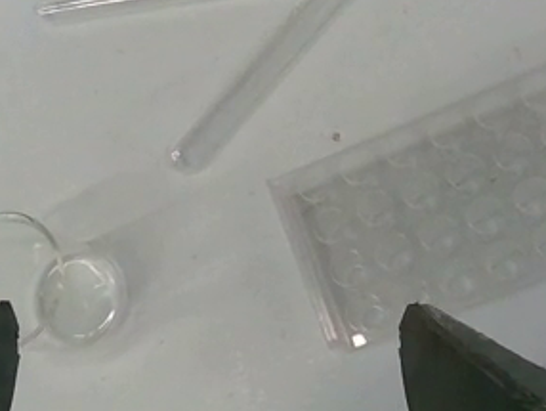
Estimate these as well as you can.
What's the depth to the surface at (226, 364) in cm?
33.4 cm.

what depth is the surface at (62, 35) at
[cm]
39.9 cm.

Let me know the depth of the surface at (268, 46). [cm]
36.8 cm.

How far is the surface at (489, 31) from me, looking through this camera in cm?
34.4 cm.

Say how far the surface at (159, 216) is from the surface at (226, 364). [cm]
7.8 cm.

